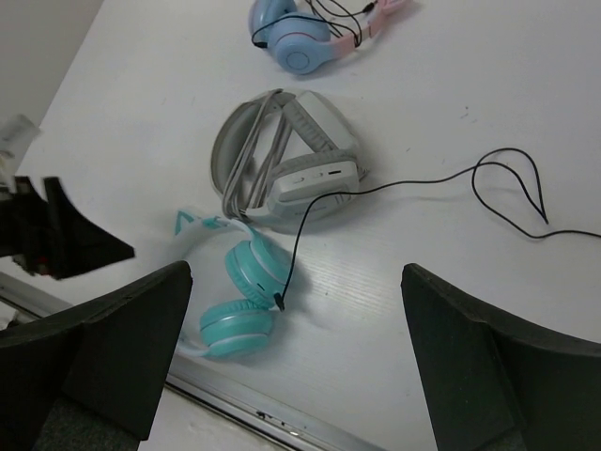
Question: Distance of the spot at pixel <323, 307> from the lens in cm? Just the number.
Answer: 44.9

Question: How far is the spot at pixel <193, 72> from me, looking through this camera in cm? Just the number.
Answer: 64.6

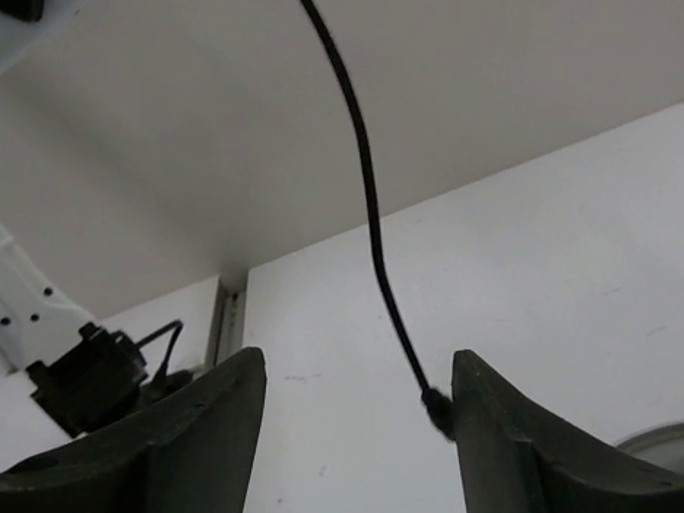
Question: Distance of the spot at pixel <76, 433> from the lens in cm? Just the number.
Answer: 49.3

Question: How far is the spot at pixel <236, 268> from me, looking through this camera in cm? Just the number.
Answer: 80.3

